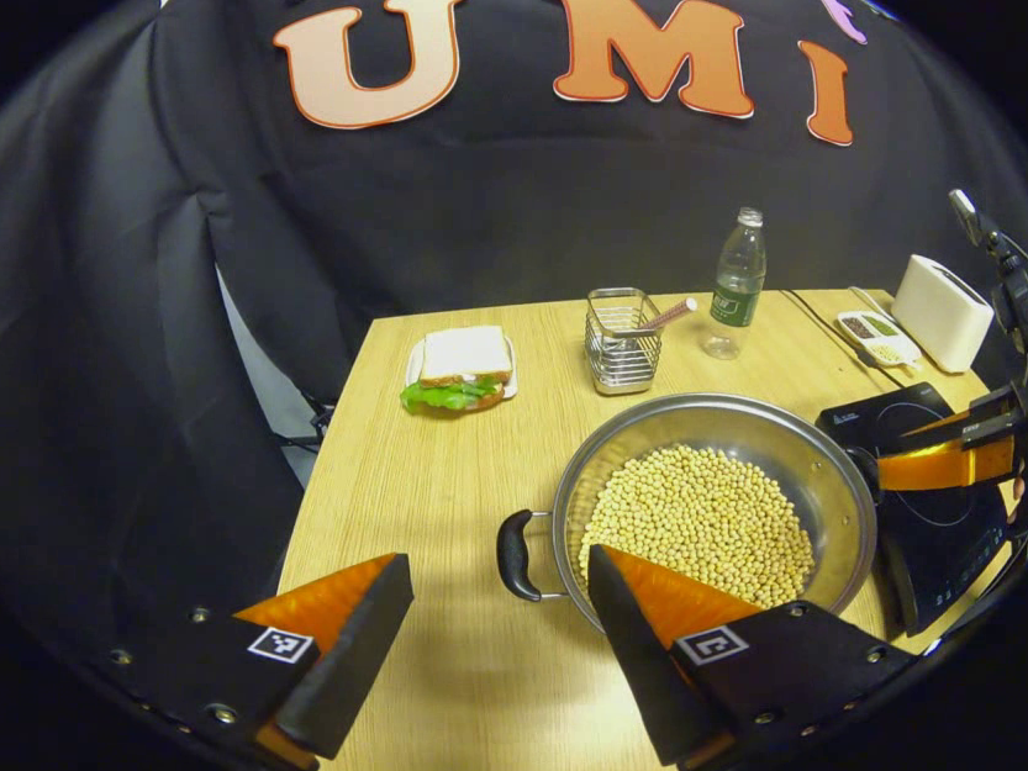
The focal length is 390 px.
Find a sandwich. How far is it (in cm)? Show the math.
Location: (468, 365)
Endpoints: (421, 369), (513, 367)
Apparent span = sqrt((513 - 421)^2 + (369 - 367)^2) = 92 px
Physical span: about 10.1 cm
Distance from the camera = focal length * physical span / apparent span = 390 * 10.1 / 92 = 42.8 cm
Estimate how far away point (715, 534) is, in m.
0.26
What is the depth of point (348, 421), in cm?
43.1
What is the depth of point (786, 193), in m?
0.50
